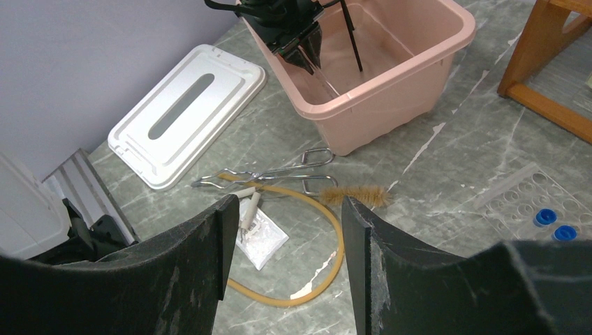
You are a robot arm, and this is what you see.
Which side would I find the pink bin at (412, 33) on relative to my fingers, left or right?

Right

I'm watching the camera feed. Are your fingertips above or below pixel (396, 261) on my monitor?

Above

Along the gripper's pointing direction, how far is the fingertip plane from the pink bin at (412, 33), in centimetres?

About 33.7 cm

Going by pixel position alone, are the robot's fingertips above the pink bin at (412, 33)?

No

